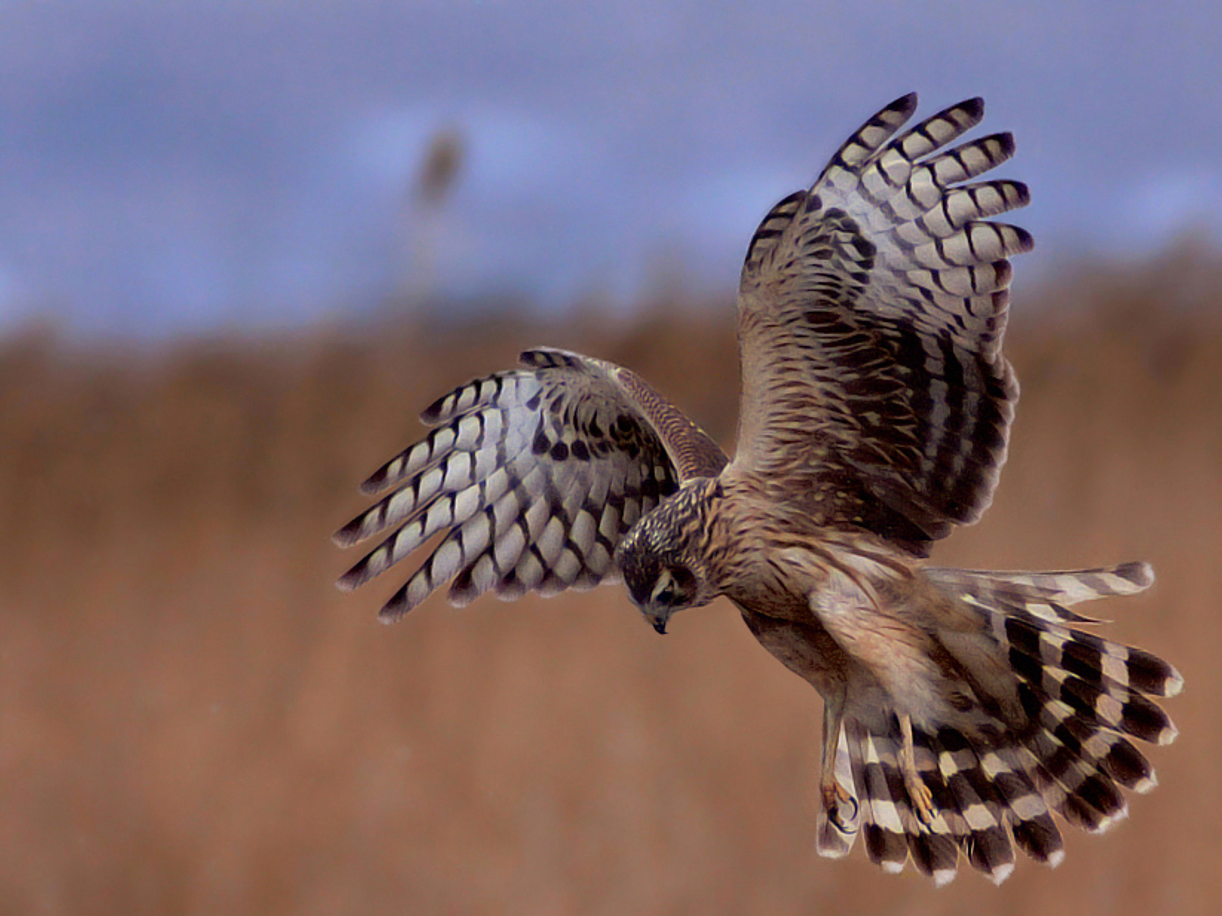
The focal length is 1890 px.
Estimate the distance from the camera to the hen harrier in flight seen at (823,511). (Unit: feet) 4.2 feet or so.
